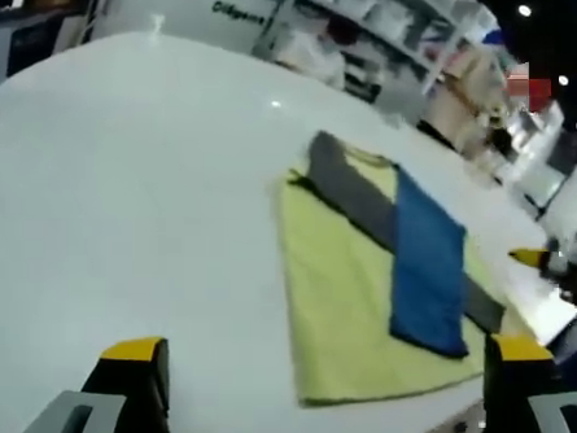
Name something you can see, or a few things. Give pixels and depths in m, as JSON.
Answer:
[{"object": "yellow-green template mat", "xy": [339, 310], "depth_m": 0.195}, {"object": "round white table", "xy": [100, 195], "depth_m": 0.188}]

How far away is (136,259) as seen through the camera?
0.535 feet

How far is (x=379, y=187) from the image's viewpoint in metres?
0.412

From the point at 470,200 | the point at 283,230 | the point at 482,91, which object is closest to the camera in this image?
the point at 283,230

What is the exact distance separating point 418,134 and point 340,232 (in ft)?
3.944

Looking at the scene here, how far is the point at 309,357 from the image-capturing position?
0.155 metres

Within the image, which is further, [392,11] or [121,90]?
[392,11]

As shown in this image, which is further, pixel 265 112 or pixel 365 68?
pixel 365 68

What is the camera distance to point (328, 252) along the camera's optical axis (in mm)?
243

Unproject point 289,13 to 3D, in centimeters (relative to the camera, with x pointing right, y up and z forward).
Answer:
(-6.1, 191.9, 211.0)

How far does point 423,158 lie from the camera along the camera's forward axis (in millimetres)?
792

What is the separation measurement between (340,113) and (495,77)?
4.100 ft

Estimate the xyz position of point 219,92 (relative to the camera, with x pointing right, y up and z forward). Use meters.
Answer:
(-0.137, 0.234, 0.480)

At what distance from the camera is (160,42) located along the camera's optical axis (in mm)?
702

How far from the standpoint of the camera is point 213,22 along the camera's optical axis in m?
2.084

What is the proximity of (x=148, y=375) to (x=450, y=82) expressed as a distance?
68.30 inches

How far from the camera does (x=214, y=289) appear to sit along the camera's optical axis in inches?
6.80

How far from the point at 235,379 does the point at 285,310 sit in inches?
2.49
